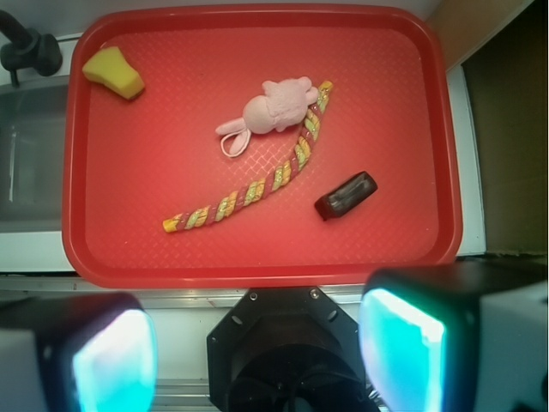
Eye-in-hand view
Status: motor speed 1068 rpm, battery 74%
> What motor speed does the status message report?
1068 rpm
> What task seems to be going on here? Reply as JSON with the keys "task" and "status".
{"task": "picking up or sorting small items on a tray", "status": "gripper open, nothing held"}
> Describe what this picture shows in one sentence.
A robot gripper with glowing blue-green fingertips is above a red tray holding a pink plush toy, a twisted multicoloured rope-like stick, a small dark object and a yellow sponge-like piece.
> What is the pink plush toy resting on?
The red tray
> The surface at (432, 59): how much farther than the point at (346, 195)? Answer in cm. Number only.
4.2
